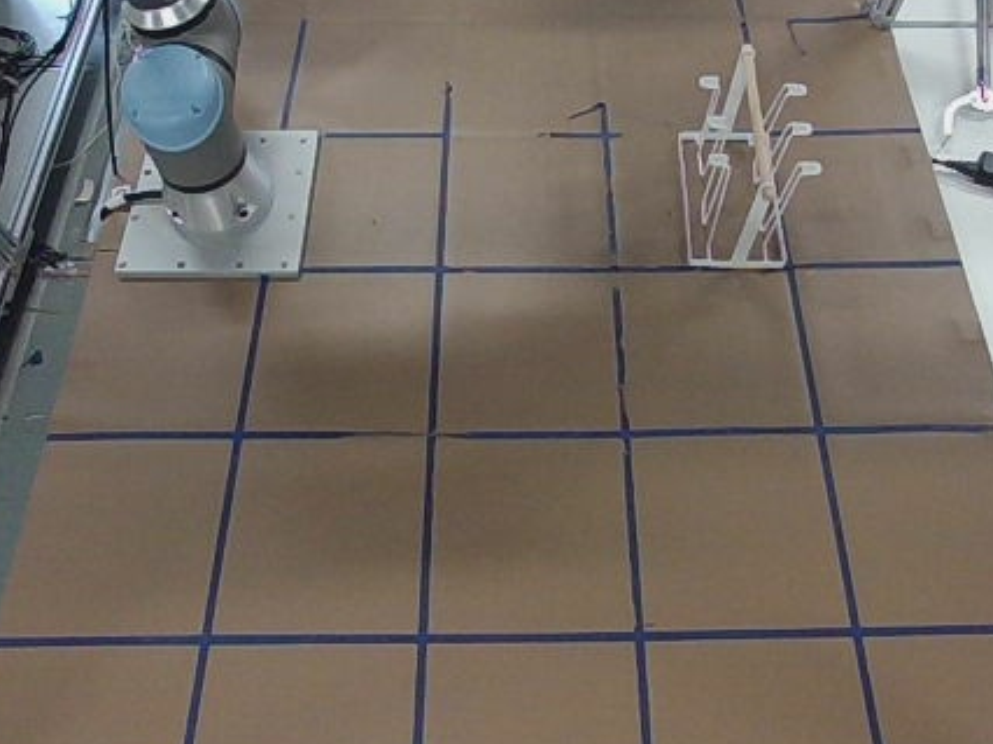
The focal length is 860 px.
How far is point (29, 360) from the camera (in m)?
2.02
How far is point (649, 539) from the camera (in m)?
1.00
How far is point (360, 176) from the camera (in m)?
1.26
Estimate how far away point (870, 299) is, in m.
1.15
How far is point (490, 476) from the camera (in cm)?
103.7
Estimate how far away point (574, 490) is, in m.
1.03
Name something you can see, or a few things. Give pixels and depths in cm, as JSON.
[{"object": "white wire cup rack", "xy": [726, 225], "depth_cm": 120.2}, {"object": "green handled reacher grabber", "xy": [982, 96], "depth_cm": 140.4}]
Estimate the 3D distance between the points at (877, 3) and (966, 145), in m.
0.27
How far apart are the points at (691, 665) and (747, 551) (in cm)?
14.5
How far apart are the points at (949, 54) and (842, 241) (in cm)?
52.9
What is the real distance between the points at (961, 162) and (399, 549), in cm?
104.7
